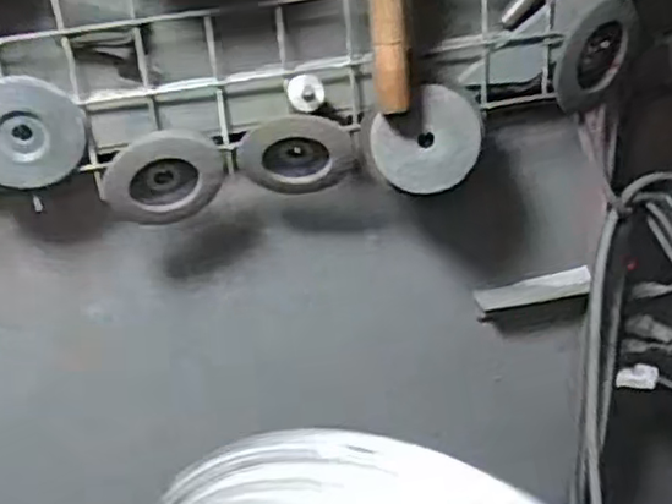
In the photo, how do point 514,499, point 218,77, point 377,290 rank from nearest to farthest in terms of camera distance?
point 514,499 < point 218,77 < point 377,290

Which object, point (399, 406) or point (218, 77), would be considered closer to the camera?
point (218, 77)

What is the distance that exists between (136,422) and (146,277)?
157mm

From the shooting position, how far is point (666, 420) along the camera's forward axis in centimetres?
113.9

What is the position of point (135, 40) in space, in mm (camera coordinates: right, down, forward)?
(-151, -159, 625)

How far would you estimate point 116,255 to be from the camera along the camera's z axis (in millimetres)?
765

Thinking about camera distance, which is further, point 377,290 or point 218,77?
point 377,290

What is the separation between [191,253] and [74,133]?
0.174 m

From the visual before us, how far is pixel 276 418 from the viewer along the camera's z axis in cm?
87.3

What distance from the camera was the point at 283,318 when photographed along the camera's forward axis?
32.95 inches

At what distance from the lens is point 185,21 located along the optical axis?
0.641 meters

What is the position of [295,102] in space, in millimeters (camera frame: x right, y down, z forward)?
(-31, -116, 648)

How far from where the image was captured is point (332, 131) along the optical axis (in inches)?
26.14

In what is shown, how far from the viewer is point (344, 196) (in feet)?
2.552

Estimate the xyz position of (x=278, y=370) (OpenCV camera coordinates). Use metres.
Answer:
(-0.059, 0.122, 0.861)

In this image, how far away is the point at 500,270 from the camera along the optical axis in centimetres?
84.5

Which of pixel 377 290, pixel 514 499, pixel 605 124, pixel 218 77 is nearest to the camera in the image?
pixel 514 499

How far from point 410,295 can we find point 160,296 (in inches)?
9.80

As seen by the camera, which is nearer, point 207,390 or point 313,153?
point 313,153

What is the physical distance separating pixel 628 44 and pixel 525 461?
0.449 meters

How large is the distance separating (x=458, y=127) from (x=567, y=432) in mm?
393

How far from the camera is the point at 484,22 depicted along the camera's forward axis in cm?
67.4

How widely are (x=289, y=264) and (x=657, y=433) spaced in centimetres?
63.1
